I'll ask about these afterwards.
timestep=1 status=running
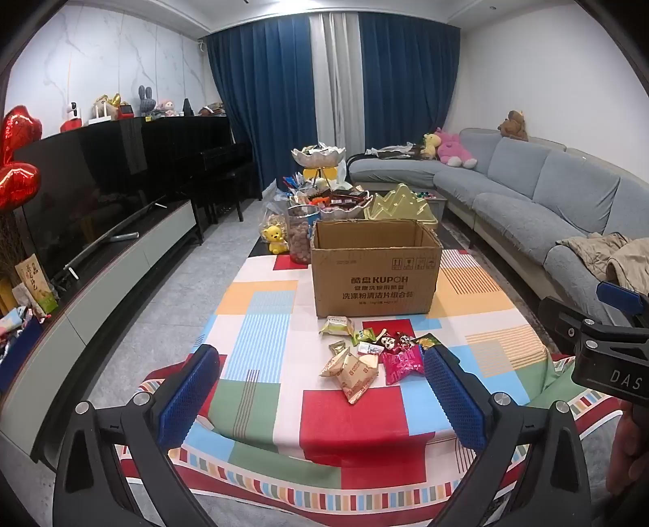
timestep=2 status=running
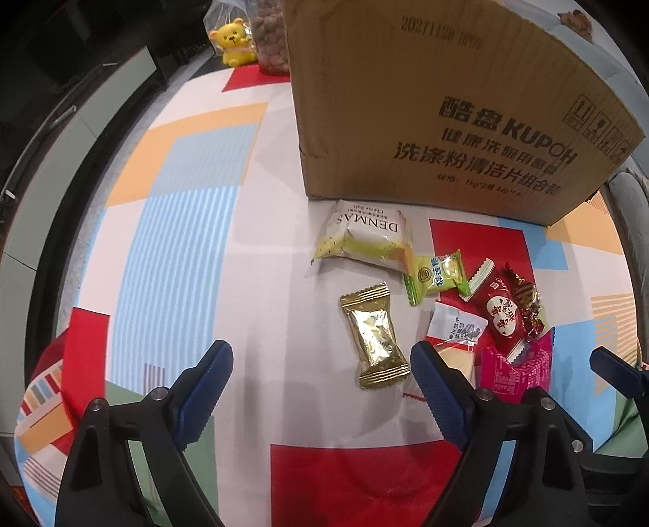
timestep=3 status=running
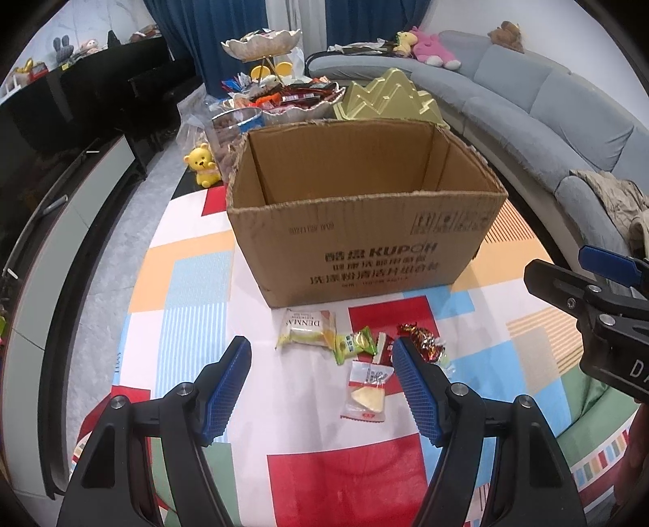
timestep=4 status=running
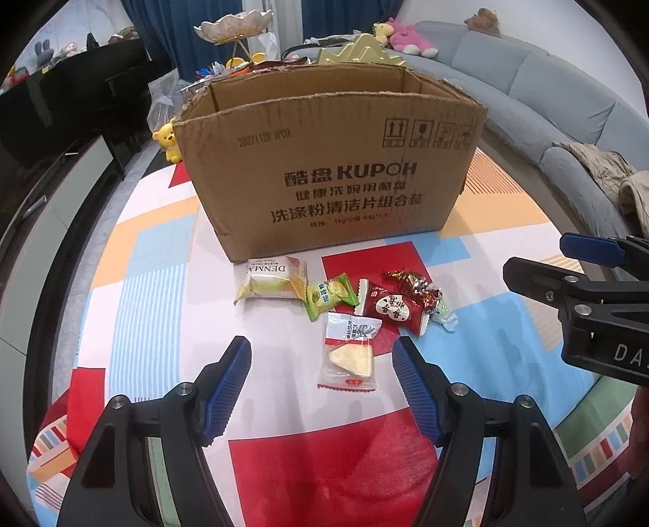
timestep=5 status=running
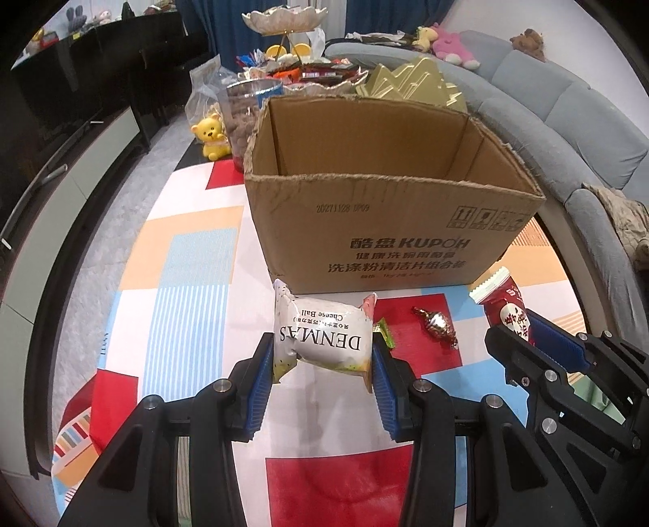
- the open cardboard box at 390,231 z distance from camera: 16.9 centimeters.
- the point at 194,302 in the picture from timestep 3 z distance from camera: 29.5 centimeters.
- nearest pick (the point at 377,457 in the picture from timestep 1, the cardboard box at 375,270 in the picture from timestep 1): The point at 377,457 in the picture from timestep 1.
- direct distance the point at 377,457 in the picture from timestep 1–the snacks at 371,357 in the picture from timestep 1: 16.7 centimeters.
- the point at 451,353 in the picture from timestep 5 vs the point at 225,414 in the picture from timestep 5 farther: The point at 451,353 in the picture from timestep 5.
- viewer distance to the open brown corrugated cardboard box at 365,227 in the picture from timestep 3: 18.1 centimeters.
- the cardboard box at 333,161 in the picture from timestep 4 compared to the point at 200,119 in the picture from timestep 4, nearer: The point at 200,119 in the picture from timestep 4.
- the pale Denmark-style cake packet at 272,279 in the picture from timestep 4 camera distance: 19.5 centimeters.
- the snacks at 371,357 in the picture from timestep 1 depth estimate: 39.0 centimeters.
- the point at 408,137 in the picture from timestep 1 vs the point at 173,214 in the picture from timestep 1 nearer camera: The point at 173,214 in the picture from timestep 1.
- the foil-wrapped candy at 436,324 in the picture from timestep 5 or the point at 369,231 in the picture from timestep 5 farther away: The foil-wrapped candy at 436,324 in the picture from timestep 5.
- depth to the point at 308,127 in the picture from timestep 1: 244.3 centimeters.
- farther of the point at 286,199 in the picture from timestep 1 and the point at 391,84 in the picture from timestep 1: The point at 391,84 in the picture from timestep 1.
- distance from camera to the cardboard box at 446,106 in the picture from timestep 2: 8.2 centimeters.
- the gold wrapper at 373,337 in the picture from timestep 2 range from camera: 13.5 centimeters.
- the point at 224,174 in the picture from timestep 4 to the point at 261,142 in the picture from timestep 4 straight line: 3.5 centimeters.
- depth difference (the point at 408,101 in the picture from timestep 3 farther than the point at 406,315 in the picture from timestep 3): 5.7 centimeters.
